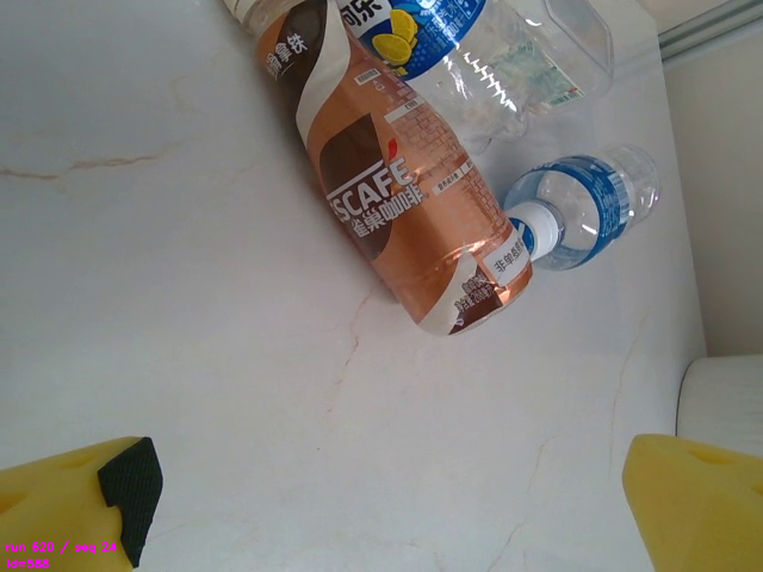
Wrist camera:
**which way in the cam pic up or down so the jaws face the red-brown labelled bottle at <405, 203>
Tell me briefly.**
It has to go up to point at the red-brown labelled bottle at <405, 203>.

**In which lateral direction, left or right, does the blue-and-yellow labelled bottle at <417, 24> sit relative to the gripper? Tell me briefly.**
Right, I think.

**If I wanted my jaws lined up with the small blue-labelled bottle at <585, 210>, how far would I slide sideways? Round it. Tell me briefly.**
Maybe 11 cm to the right.

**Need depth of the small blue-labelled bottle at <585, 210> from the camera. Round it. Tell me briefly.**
That's 26 cm.

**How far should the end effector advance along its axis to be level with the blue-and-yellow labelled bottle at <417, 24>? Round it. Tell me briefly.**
Around 16 cm forward.

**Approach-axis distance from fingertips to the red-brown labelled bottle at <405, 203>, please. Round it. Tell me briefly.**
Estimated 10 cm.

